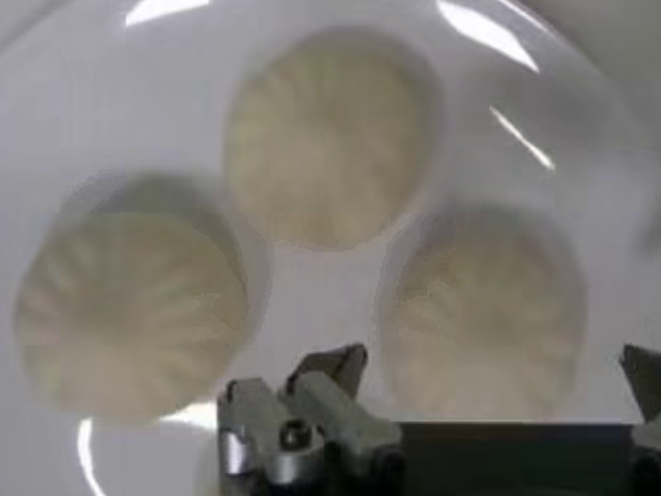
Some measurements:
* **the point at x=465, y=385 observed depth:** 27 centimeters
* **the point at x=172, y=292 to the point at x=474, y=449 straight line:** 16 centimeters
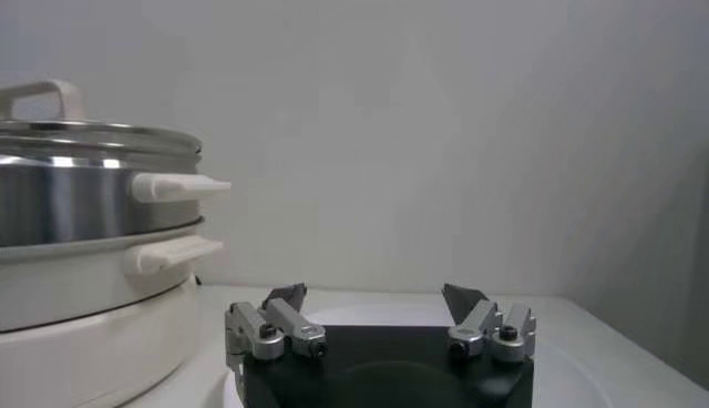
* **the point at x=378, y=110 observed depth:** 61 centimeters
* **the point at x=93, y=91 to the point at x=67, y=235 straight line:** 54 centimeters
